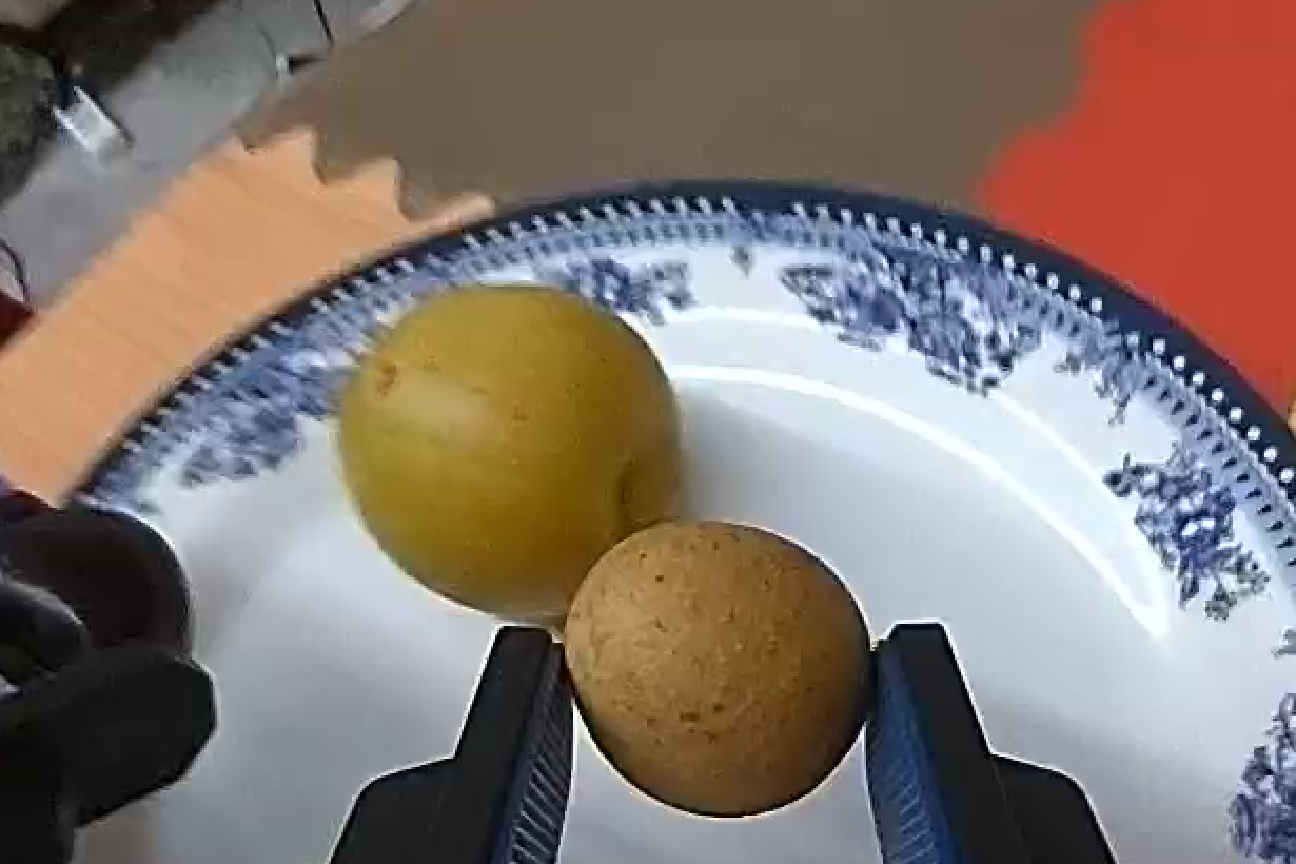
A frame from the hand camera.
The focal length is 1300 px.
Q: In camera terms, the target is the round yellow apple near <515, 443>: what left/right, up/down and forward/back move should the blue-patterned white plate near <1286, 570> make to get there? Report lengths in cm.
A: 10.6 centimetres left, 1.9 centimetres up, 0.2 centimetres back
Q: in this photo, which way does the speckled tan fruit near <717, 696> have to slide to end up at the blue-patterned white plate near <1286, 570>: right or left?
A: Right
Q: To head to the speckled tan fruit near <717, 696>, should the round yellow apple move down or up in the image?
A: Down
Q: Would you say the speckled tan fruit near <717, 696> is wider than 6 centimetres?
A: No
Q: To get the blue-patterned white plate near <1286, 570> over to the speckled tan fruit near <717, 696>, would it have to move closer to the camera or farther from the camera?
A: Closer
